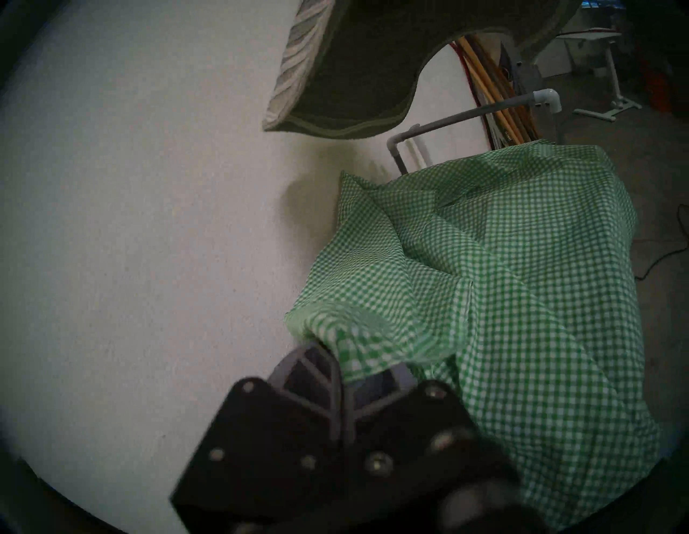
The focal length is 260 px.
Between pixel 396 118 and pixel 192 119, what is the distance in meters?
0.22

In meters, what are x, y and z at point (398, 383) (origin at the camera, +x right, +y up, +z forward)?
(0.018, -0.038, 0.083)

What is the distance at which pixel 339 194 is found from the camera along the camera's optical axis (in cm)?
39.7

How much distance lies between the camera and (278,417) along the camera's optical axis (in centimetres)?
6.9

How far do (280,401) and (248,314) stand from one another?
0.733 feet

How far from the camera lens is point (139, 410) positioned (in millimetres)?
194

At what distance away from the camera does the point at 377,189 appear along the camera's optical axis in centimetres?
39.4

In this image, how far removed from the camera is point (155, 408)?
204 mm

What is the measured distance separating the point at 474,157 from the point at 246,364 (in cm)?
39.8

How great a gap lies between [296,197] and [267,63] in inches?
7.25

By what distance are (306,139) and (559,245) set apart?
32.6cm

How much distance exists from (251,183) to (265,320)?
158 millimetres

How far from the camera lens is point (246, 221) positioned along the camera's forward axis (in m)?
0.29

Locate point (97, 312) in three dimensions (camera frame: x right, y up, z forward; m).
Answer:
(-0.198, -0.038, 0.180)

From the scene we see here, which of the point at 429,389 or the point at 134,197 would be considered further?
the point at 134,197

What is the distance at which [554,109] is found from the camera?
31.2cm

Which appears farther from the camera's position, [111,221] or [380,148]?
[380,148]

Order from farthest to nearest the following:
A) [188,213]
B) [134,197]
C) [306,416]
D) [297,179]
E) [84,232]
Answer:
[297,179]
[188,213]
[134,197]
[84,232]
[306,416]

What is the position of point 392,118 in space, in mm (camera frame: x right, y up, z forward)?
(55, 161, 276)

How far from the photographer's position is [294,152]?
13.45 inches

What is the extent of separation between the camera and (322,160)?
379mm

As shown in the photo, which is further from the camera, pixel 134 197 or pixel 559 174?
pixel 559 174

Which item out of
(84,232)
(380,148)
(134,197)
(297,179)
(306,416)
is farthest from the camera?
(380,148)
